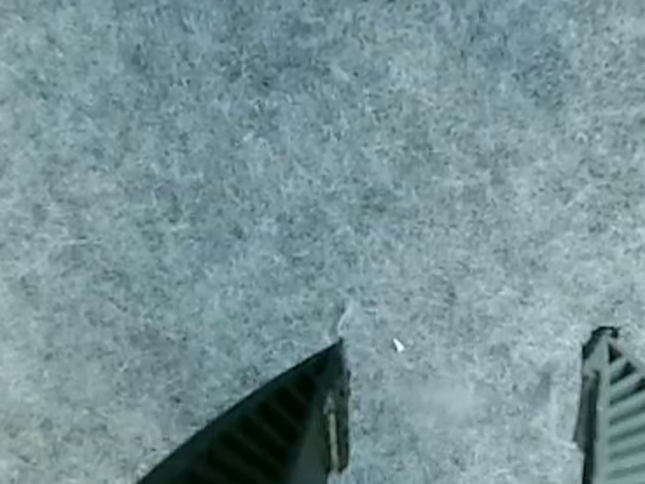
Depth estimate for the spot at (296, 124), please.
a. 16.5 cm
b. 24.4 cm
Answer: a
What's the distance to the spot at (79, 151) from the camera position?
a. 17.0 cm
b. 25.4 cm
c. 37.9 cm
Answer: a
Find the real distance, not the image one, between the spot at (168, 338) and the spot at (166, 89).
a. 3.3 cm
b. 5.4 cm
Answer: b
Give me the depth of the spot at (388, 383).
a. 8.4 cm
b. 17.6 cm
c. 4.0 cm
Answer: b
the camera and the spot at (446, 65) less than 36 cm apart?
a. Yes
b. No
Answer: a
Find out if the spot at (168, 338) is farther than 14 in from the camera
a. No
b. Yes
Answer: a
